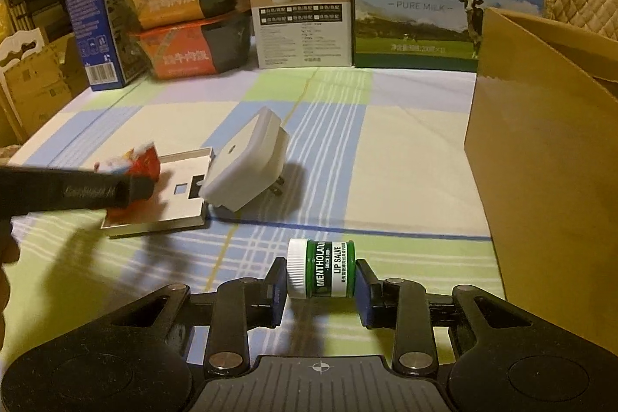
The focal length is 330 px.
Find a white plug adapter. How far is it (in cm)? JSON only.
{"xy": [248, 171], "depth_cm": 19.3}
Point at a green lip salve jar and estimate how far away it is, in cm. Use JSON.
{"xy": [321, 268], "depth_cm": 13.3}
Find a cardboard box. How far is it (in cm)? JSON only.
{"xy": [573, 192], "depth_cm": 9.9}
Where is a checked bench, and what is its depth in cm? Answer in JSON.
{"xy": [408, 149], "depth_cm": 27.3}
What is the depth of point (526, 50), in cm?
13.1
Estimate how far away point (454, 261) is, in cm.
18.6
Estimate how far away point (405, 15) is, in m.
0.36
